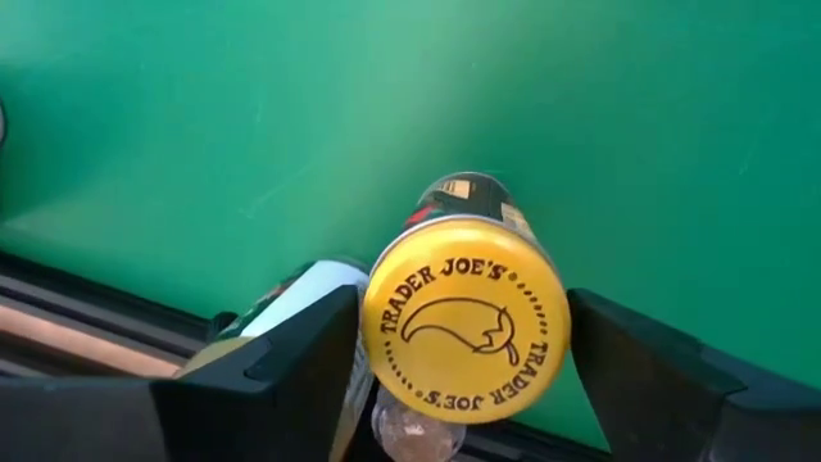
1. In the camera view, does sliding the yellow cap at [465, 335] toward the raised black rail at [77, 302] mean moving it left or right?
left
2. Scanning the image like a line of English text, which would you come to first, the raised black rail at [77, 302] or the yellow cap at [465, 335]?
the raised black rail
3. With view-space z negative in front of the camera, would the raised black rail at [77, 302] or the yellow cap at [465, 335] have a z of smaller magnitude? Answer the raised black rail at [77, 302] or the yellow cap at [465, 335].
the yellow cap
